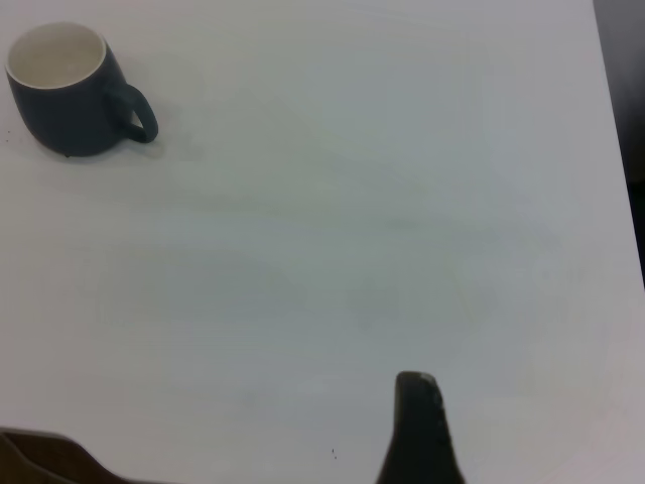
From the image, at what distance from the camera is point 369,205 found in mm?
553

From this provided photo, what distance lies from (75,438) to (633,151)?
971mm

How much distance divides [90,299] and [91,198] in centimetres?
9.9

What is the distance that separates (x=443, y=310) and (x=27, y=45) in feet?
1.323

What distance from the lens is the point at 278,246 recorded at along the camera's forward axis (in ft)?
1.733

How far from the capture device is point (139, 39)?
25.17 inches

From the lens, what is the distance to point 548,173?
22.71 inches

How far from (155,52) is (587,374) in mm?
502

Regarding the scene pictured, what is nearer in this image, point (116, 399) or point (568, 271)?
point (116, 399)

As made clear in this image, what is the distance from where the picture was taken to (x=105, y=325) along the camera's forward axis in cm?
48.8

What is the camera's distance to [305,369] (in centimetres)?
47.6

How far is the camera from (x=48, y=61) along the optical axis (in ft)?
1.702

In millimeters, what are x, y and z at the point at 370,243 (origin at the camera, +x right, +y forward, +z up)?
(47, 534, 3)

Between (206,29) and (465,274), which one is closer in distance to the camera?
(465,274)

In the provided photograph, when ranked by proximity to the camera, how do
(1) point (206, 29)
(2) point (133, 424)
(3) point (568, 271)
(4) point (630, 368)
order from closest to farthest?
(2) point (133, 424)
(4) point (630, 368)
(3) point (568, 271)
(1) point (206, 29)

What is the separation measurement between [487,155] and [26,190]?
1.380 ft

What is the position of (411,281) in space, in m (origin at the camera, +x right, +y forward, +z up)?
(0.080, 0.517, -0.029)

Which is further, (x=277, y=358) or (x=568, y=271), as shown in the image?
(x=568, y=271)

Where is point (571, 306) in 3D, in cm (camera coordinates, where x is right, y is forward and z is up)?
(21.1, 51.2, -4.9)

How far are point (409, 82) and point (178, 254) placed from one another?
0.965 feet

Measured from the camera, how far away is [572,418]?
18.34 inches

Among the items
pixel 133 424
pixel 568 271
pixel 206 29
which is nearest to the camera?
pixel 133 424

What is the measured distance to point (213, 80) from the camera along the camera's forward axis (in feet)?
2.025
